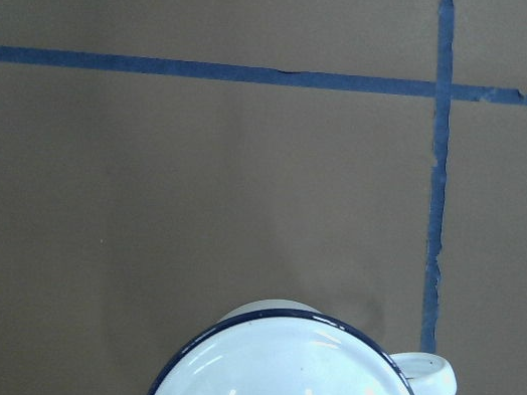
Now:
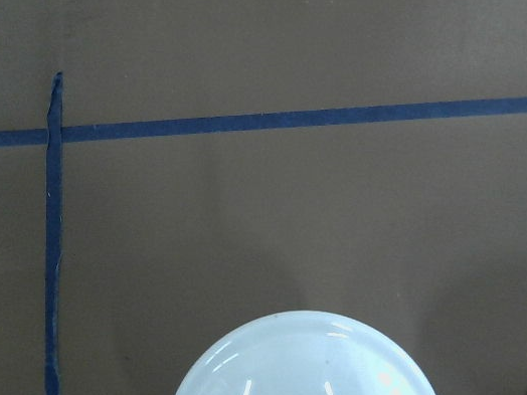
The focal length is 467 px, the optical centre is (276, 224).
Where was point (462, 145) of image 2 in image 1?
[191, 105]
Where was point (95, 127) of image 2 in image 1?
out of view
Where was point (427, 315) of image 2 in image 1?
[128, 263]
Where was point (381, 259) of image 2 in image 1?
[93, 205]
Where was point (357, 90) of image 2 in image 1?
[99, 36]
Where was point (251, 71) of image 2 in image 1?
out of view
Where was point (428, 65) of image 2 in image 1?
[174, 22]
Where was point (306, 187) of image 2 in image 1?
[32, 124]
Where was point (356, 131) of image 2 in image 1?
[91, 76]
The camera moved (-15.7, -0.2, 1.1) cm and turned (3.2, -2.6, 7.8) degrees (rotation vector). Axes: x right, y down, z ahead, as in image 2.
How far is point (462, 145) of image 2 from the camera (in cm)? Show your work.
In image 1: (191, 105)
Lens distortion: small
Without the rotation = (191, 105) rotated by (-3.2, 2.6, -7.8) degrees = (200, 144)
Parallax in x = 200 - 462 = -262 px
Pixels from centre = 200 - 276 = -76 px
Depth = (focal length × move right - pixels from centre × move ahead) / parallax = (467 × (-15.7) - (-76) × 1.1) / (-262) = (-7331.9 - (-83.6)) / (-262) = -7248.3 / (-262) = 27.7 cm
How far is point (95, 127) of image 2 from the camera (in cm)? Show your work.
In image 1: out of view, so can't triangulate
Depth by eye ≈ 28.7 cm
